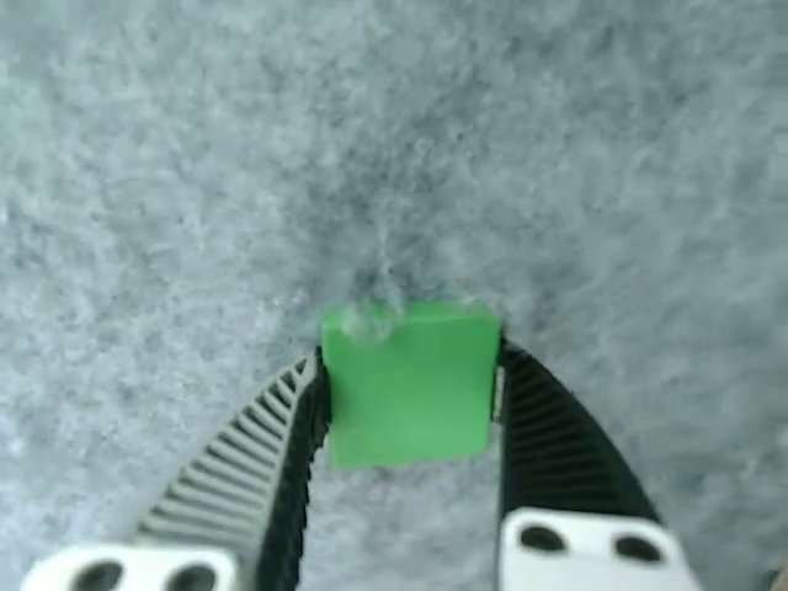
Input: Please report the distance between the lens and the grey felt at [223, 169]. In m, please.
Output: 0.102 m
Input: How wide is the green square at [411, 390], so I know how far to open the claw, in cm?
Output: 3.4 cm
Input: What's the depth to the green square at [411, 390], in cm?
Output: 11.7 cm
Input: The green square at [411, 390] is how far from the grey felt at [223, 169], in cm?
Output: 5.8 cm
